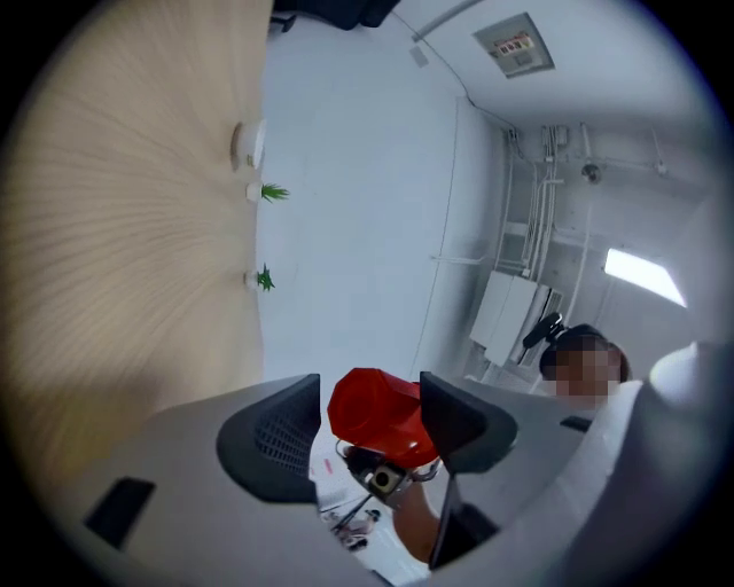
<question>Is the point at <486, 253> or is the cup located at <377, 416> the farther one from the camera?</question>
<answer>the point at <486, 253></answer>
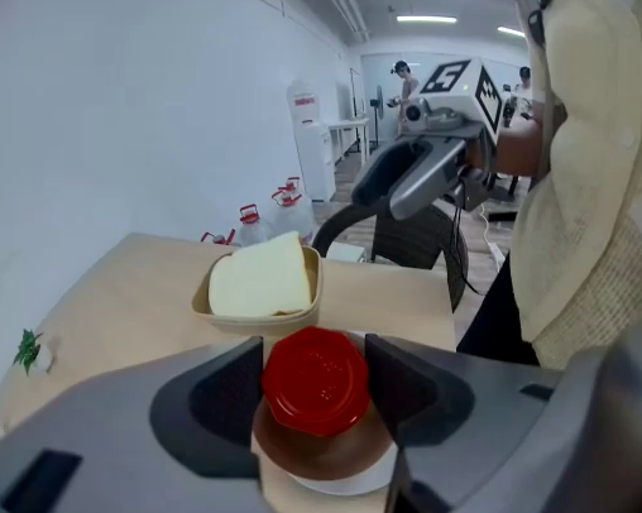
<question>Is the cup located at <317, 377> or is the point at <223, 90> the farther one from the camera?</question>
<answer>the point at <223, 90></answer>
